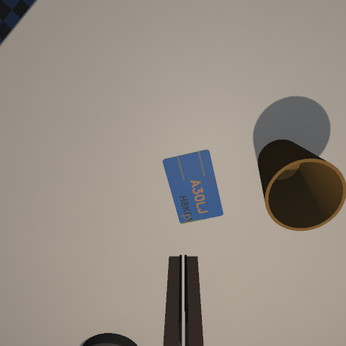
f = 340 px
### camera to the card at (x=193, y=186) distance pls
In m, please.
0.395 meters, roughly.

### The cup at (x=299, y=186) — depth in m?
Depth: 0.362 meters.

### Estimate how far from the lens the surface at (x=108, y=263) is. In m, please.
Roughly 0.443 meters.

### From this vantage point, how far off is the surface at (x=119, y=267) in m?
Somewhere near 0.445 meters.

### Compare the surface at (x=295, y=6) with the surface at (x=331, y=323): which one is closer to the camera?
That would be the surface at (x=295, y=6).

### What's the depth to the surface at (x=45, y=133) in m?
Somewhere near 0.378 meters.

